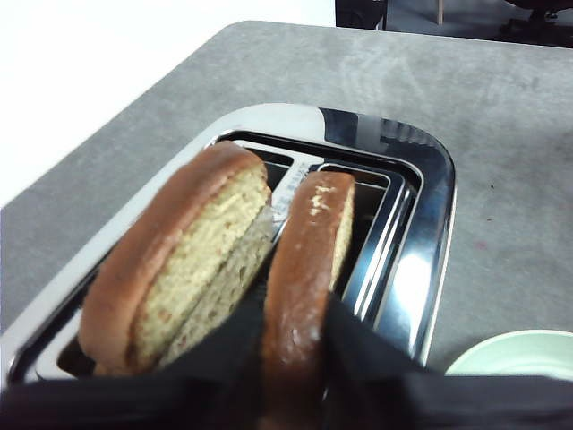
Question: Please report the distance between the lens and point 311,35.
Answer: 75.0 centimetres.

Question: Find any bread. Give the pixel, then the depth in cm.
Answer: 309,233, 11.8 centimetres

